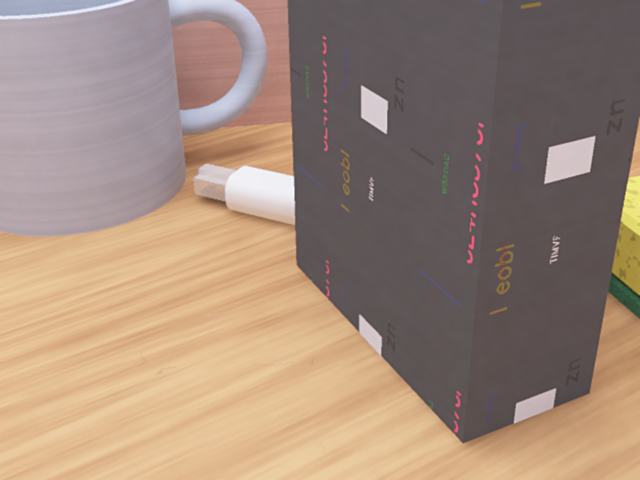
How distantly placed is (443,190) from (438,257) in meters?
0.017

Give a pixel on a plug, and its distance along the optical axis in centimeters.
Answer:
(249, 191), 29.8 centimeters

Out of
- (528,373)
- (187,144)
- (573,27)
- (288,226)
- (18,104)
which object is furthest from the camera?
(187,144)

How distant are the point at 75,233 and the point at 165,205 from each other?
35mm

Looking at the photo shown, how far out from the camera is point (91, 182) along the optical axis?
0.289 m

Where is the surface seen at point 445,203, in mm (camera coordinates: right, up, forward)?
(27, 8, 184)

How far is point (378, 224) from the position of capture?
8.47 inches

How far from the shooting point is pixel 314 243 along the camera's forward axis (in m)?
0.256

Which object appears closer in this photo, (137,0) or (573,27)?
(573,27)

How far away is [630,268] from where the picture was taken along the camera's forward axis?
0.245 m

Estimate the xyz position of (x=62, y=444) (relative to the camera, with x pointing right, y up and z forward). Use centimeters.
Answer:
(-6.2, -4.9, 20.6)

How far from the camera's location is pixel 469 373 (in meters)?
0.192

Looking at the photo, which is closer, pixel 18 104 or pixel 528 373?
pixel 528 373

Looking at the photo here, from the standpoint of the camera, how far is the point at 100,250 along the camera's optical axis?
286 mm

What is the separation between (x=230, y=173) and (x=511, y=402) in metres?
0.144

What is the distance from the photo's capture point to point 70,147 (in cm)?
28.1

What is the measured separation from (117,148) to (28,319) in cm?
6.8

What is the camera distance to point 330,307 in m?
0.255
